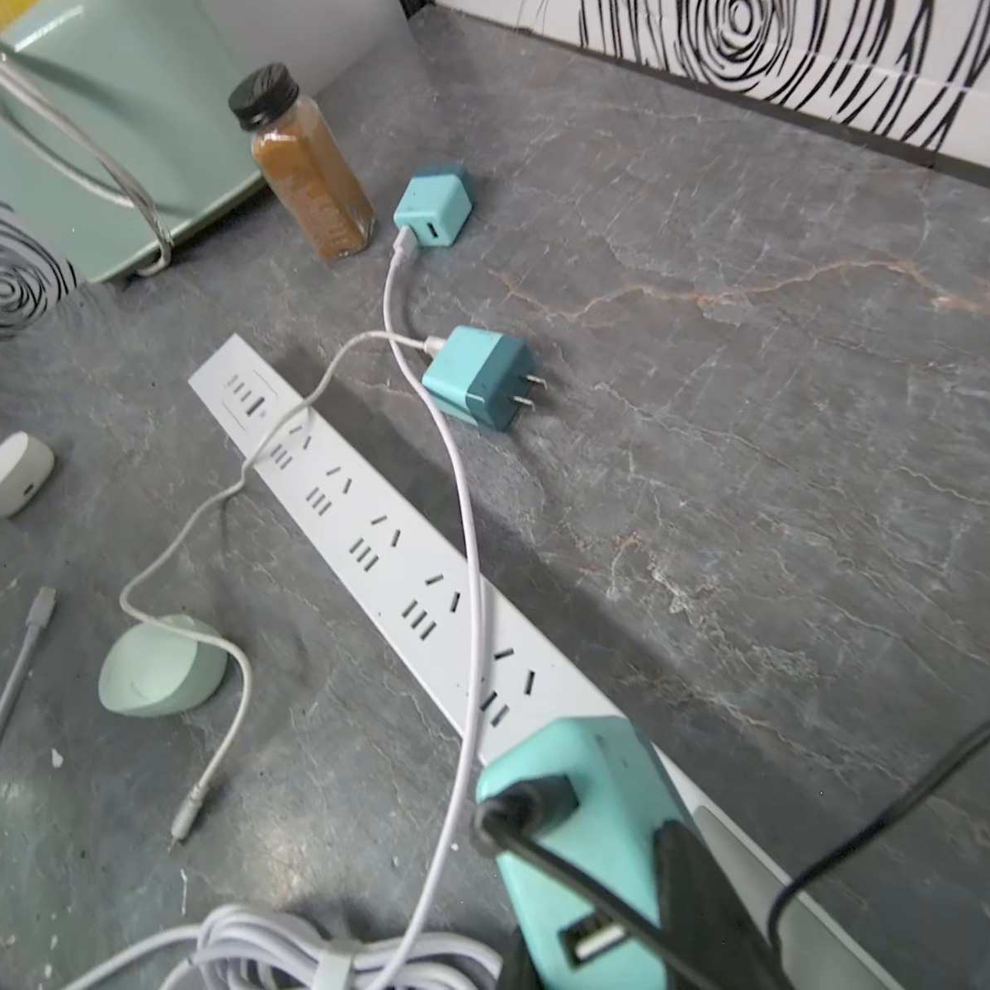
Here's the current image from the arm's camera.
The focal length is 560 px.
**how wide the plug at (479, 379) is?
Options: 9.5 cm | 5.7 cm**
5.7 cm

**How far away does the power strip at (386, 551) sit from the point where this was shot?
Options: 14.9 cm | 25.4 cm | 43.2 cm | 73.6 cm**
25.4 cm

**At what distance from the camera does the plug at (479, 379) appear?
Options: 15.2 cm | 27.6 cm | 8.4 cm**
27.6 cm

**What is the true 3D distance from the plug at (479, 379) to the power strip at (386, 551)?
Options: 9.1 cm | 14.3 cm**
9.1 cm

